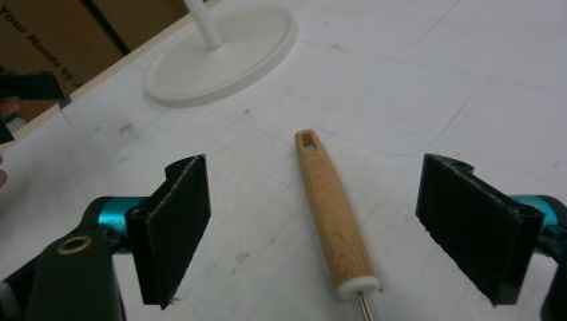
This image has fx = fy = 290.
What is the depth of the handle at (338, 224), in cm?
16.3
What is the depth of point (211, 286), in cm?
17.5
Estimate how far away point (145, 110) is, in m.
0.347
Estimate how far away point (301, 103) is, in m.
0.263
